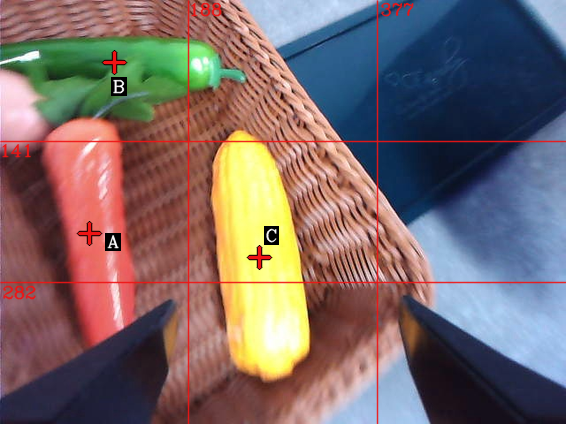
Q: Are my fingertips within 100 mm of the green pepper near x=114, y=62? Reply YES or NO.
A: NO.
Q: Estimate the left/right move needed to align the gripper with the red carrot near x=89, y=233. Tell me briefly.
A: For the red carrot near x=89, y=233: 106 mm to the left.
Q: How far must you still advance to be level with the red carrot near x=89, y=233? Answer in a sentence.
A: It's 89 mm.
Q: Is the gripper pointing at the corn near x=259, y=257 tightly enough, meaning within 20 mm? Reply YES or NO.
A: NO.
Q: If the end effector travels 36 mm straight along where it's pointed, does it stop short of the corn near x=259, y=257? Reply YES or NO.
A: YES.
